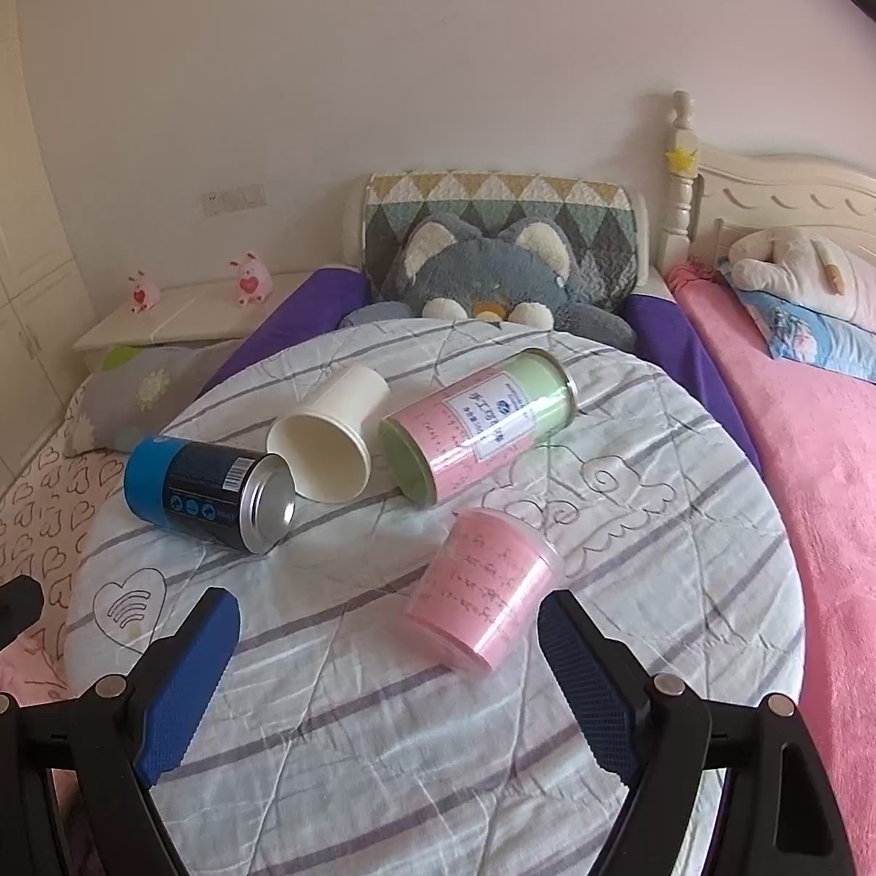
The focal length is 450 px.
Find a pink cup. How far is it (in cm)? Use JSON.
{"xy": [482, 587], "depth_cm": 19.9}
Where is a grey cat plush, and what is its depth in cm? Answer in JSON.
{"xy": [488, 275], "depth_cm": 84.8}
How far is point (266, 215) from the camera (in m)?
1.22
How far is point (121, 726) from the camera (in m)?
0.06
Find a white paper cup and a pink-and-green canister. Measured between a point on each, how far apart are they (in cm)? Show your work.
White paper cup: pixel (334, 434), depth ≈ 28.3 cm
Pink-and-green canister: pixel (482, 424), depth ≈ 27.1 cm
Gap in the image plane ≈ 9.3 cm
Depth gap = 28.3 - 27.1 = 1.2 cm
Distance = sqrt(gap in the image plane^2 + depth gap^2) = sqrt(9.3^2 + 1.2^2) = 9.4 cm
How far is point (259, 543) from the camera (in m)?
0.27
